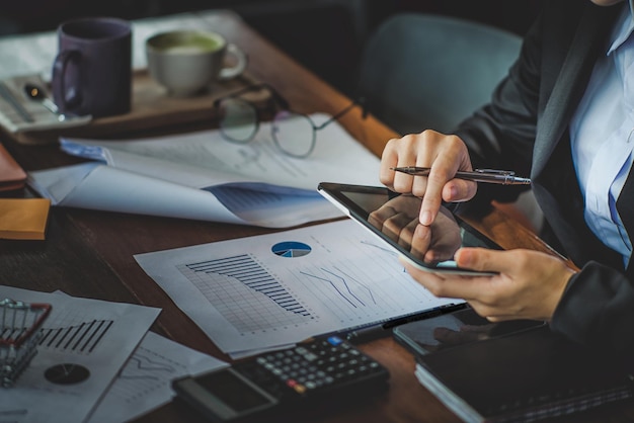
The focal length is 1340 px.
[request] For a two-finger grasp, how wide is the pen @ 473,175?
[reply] 0.01 m
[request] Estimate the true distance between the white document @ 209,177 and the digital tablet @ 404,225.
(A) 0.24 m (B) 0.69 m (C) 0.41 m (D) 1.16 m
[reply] A
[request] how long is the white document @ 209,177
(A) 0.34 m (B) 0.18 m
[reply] A
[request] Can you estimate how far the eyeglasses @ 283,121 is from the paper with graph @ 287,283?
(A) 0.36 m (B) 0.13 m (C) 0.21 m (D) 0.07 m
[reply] A
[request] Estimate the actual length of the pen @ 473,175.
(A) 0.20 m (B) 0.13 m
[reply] B
